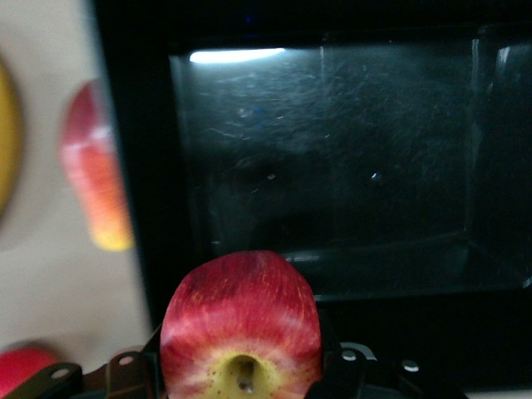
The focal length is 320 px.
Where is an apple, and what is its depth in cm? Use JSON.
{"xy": [241, 328], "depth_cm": 11.4}
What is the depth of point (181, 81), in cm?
23.4
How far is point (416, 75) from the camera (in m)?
0.236
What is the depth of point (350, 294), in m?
0.291
